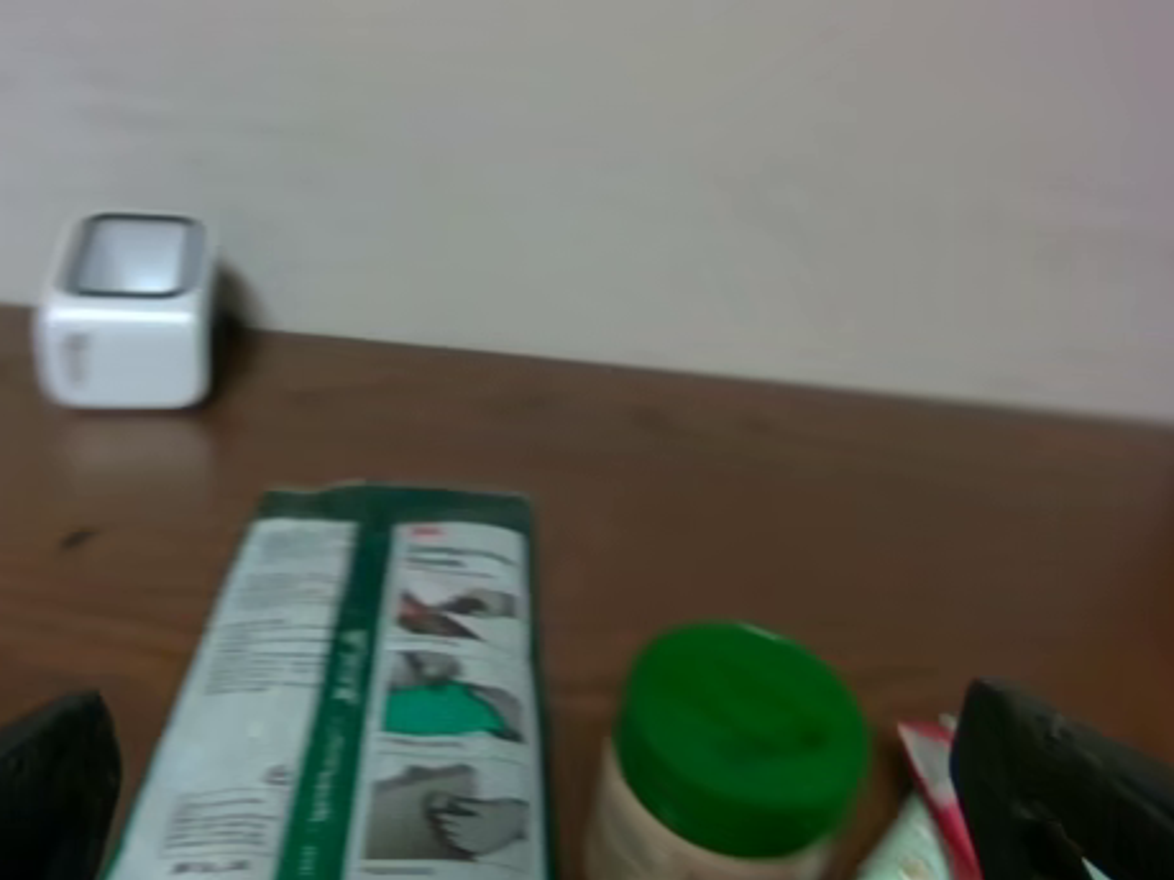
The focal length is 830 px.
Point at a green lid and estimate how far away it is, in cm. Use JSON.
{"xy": [743, 740], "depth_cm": 21.6}
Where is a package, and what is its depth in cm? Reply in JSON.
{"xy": [344, 794], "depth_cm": 26.1}
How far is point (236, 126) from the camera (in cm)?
55.6
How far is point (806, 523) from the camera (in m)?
0.463
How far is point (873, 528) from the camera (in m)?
0.464
